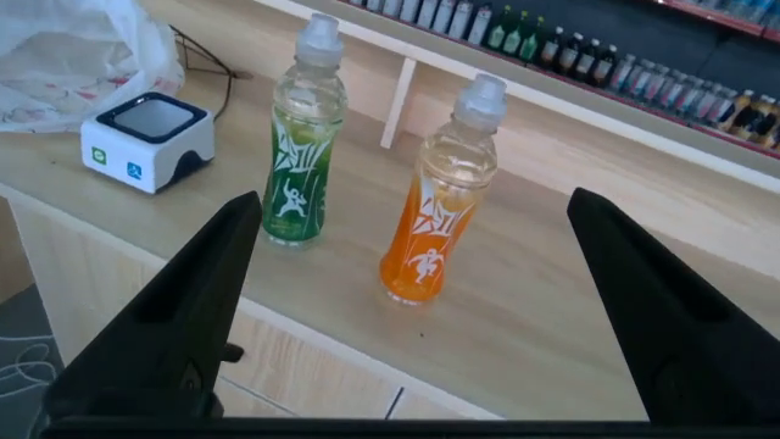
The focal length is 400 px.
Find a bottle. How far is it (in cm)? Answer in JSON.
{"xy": [456, 166], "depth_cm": 31.7}
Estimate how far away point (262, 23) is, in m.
0.743
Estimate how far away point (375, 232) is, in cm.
50.6
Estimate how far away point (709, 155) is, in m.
0.499
